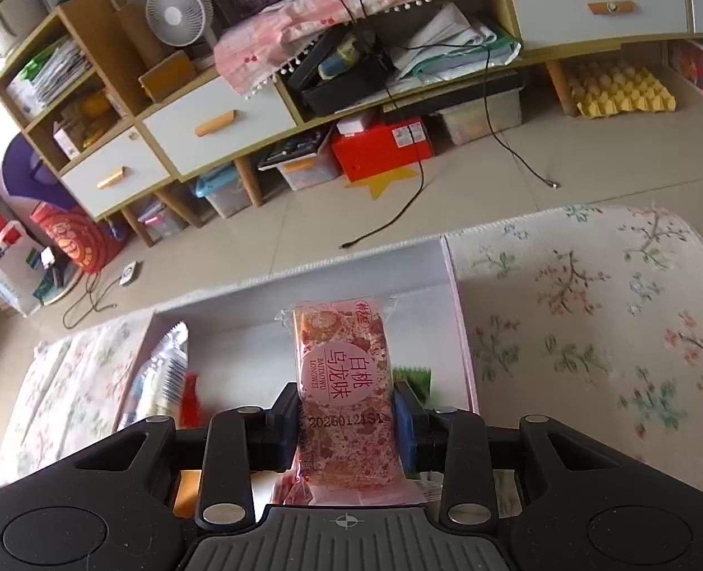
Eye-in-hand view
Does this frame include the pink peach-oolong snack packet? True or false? true
